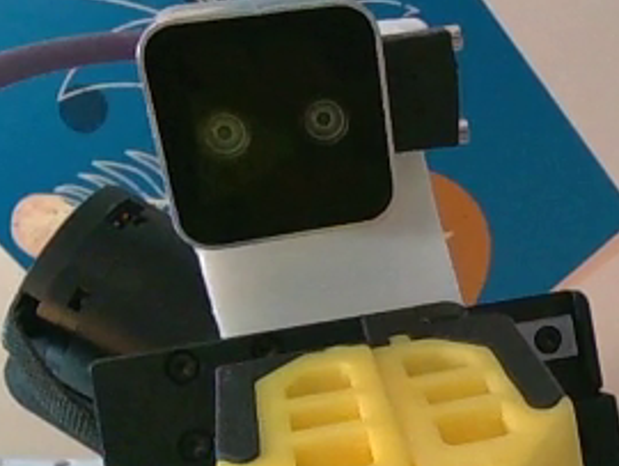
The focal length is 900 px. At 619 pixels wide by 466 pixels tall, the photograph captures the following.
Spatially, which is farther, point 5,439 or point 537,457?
point 5,439

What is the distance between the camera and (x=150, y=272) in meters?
0.256

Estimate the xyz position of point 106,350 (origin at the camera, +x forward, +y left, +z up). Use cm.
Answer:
(25.1, 5.3, -3.2)

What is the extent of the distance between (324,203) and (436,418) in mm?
61

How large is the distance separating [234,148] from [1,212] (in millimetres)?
594

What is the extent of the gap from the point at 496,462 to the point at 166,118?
0.296 feet

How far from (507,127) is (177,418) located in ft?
2.029

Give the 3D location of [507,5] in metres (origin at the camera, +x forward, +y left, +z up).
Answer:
(0.735, -0.163, 0.185)

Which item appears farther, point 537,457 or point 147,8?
point 147,8

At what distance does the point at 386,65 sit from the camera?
0.170 m

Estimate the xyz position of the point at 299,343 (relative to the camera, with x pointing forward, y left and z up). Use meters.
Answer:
(0.176, 0.002, -0.021)

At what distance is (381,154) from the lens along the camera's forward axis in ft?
0.575

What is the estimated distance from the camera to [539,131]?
74.9 cm

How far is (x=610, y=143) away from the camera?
2.477 feet

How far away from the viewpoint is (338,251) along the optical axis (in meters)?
0.180

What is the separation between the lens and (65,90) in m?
0.719

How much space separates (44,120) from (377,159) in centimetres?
58.7

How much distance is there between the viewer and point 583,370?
0.603ft

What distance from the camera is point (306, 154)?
174 mm

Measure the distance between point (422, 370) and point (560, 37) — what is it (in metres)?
0.649
